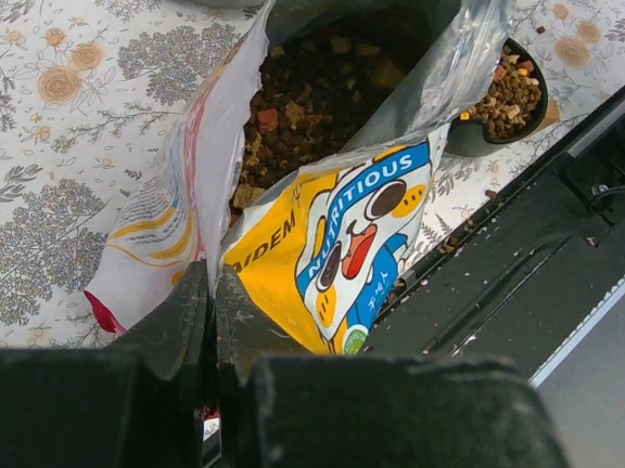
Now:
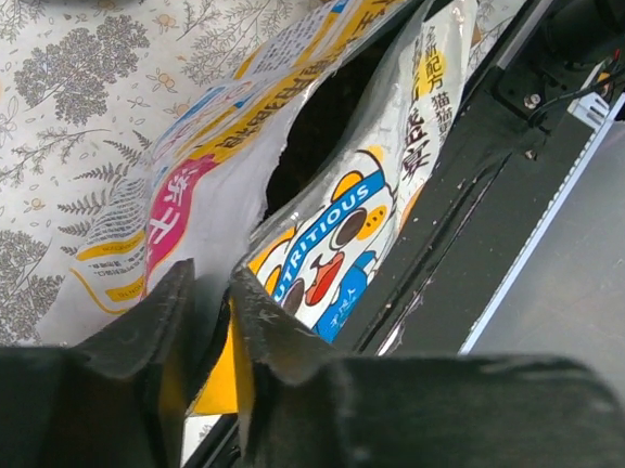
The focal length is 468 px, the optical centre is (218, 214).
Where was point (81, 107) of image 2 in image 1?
[171, 91]
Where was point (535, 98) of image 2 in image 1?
[603, 188]
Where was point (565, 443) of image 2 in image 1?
on the gripper
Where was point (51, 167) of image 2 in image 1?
[129, 134]
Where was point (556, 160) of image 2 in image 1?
[618, 254]
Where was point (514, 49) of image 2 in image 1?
[587, 142]
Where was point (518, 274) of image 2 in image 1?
[565, 356]
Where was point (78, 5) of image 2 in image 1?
[191, 8]
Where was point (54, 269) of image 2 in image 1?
[105, 227]
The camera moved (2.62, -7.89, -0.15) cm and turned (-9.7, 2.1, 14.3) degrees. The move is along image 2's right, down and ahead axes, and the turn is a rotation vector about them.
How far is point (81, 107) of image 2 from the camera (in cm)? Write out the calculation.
Same point in image 1: (171, 91)
Lens distortion: small
Corrected for the turn = (171, 91) rotated by (9.7, -2.1, -14.3) degrees = (109, 20)
Disparity in y = 20 - 107 = -87 px
Pixels from centre = 20 - 214 = -194 px
Depth = (focal length * move down - pixels from centre * move ahead) / disparity = (468 * (-7.89) - (-194) * (-0.15)) / (-87) = (-3692.52 - 29.1) / (-87) = -3721.62 / (-87) = 42.8 cm
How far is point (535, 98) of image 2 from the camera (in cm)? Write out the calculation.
Same point in image 1: (603, 188)
Lens distortion: small
Corrected for the turn = (603, 188) rotated by (9.7, -2.1, -14.3) degrees = (562, 15)
Disparity in y = 15 - 98 = -83 px
Pixels from centre = 15 - 214 = -199 px
Depth = (focal length * move down - pixels from centre * move ahead) / disparity = (468 * (-7.89) - (-199) * (-0.15)) / (-83) = (-3692.52 - 29.85) / (-83) = -3722.37 / (-83) = 44.8 cm
